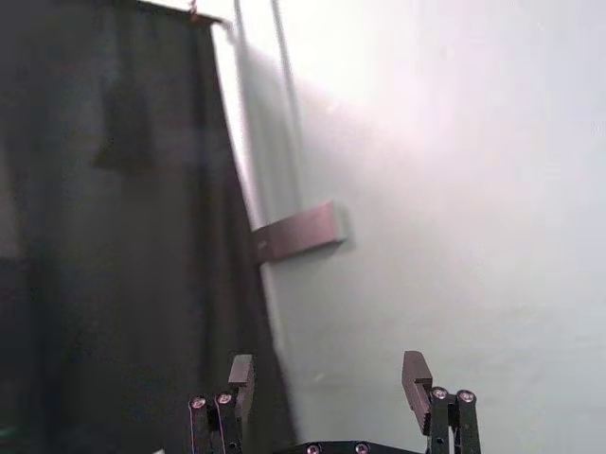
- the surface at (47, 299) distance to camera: 0.72m
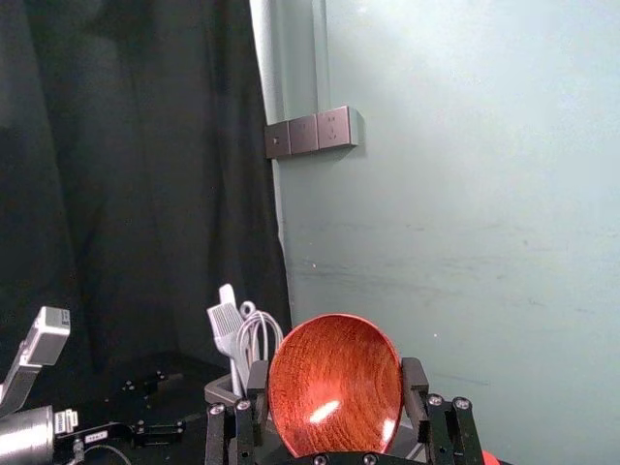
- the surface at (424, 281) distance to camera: 0.84m
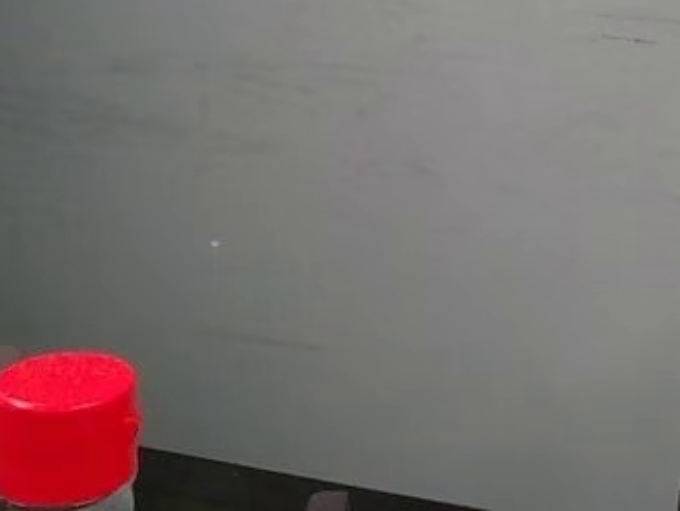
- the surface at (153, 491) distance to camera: 0.47m
